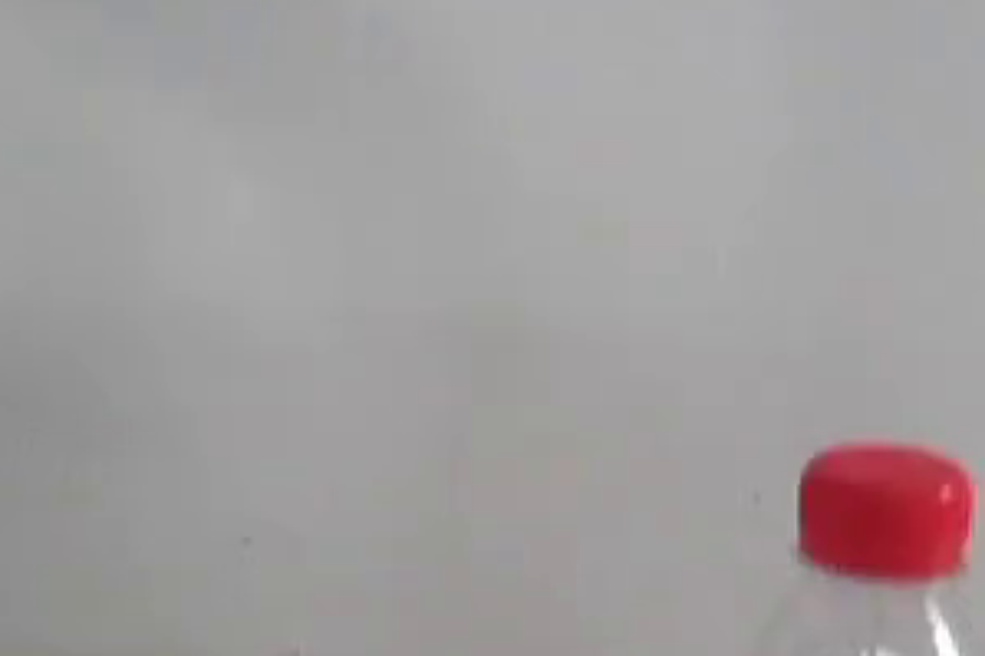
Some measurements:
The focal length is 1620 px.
The red cap width?
A: 1 cm
B: 3 cm
C: 2 cm
B: 3 cm
